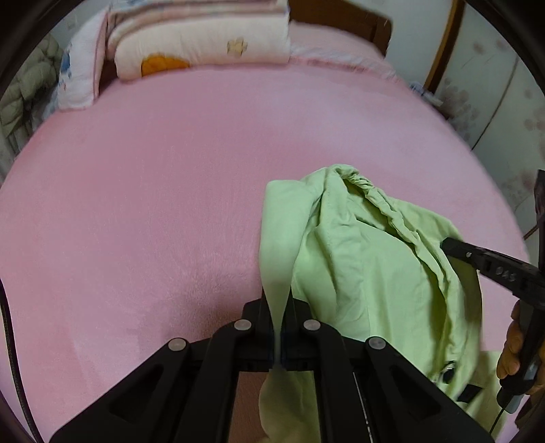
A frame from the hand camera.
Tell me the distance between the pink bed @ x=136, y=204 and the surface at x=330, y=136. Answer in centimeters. Measured point to point, the pink bed @ x=136, y=204 and the surface at x=330, y=136 are 33.3cm apart.
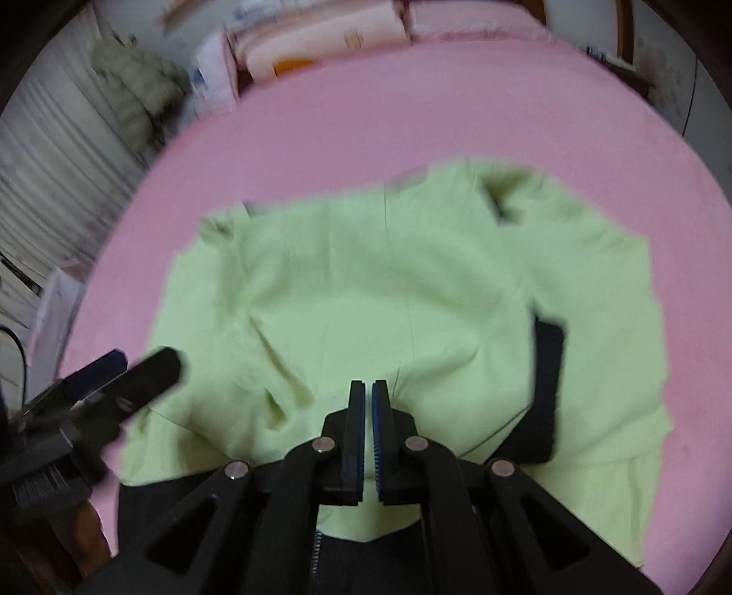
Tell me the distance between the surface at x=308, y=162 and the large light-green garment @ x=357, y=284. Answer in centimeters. Measured point to point, the surface at x=308, y=162 and the large light-green garment @ x=357, y=284 are 29.1cm apart.
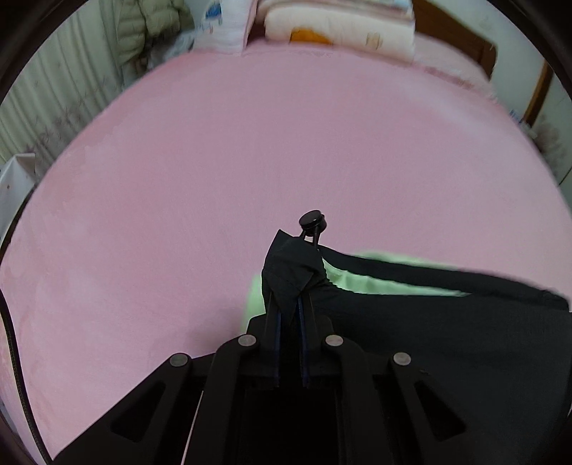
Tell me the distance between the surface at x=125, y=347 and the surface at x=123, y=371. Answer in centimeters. Measured point to point, the surface at x=125, y=347 and the surface at x=123, y=371 are 3.7cm apart.
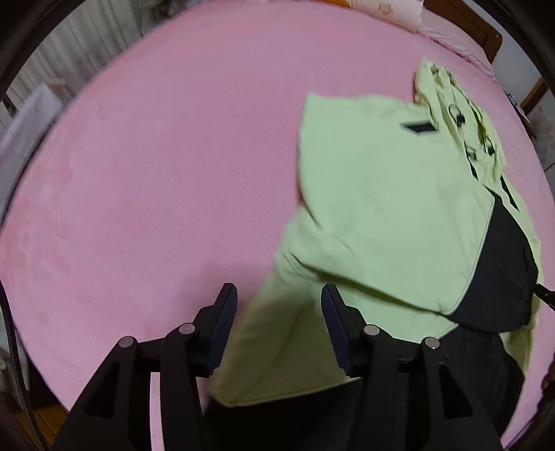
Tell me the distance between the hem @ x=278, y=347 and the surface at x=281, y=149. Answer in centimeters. Measured point to point, the hem @ x=278, y=347 and the surface at x=281, y=149 are 19.3cm apart.
